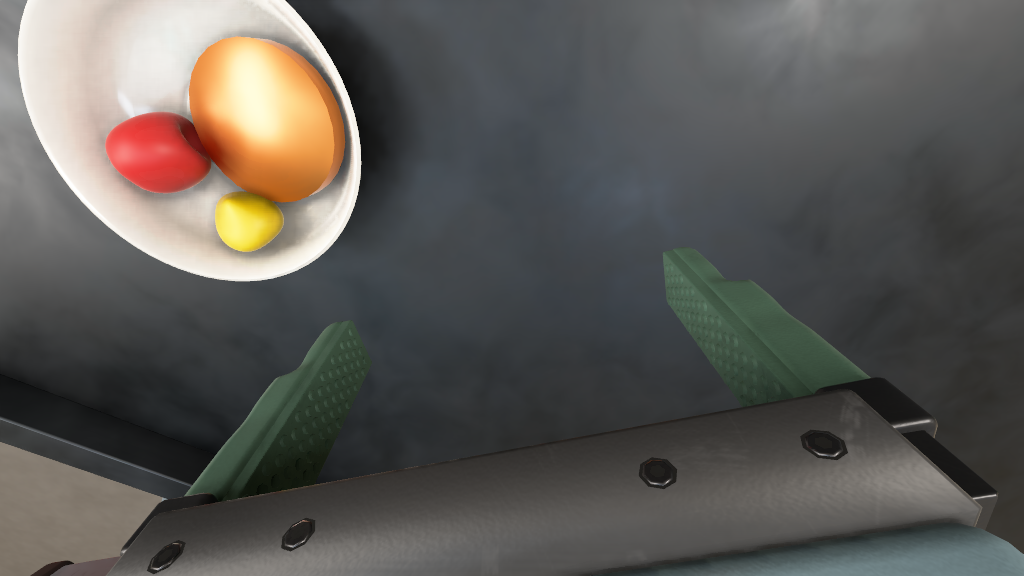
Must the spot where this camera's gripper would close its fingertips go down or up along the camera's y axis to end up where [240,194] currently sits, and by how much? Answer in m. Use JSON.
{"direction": "up", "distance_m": 0.065}

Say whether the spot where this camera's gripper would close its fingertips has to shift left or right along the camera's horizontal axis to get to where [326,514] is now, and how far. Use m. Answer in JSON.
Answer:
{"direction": "left", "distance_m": 0.026}

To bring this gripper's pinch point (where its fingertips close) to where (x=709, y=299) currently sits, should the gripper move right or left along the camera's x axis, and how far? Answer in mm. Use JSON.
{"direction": "right", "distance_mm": 53}

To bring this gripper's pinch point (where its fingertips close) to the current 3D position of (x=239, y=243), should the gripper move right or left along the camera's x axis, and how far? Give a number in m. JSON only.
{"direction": "left", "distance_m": 0.162}

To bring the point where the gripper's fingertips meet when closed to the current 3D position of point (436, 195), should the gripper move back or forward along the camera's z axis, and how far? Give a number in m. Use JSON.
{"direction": "forward", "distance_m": 0.139}

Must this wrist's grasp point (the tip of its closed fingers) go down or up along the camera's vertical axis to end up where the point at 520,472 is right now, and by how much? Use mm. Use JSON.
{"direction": "down", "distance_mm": 18}

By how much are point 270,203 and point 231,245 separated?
3.4cm

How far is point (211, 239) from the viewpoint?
0.904ft

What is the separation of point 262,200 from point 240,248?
0.032 meters

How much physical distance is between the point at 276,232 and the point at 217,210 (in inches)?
1.39

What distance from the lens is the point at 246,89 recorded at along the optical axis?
0.755ft

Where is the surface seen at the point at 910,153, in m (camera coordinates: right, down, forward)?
(0.262, -0.088, 0.280)

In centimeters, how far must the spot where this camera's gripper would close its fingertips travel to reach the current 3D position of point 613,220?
17.3

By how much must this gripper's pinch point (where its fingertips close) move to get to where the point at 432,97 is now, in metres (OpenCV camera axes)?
(-0.048, -0.126, 0.112)

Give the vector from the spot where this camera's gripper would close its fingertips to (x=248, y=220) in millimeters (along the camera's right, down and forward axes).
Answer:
(-155, -48, 100)

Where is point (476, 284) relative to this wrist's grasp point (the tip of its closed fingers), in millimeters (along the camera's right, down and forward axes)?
(-26, -11, 169)

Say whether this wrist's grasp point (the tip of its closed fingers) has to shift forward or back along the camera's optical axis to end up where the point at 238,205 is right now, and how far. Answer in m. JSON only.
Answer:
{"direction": "forward", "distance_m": 0.099}

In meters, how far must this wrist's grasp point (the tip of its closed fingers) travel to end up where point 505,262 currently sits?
0.164

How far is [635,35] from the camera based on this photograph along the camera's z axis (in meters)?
0.250

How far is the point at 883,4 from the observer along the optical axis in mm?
243
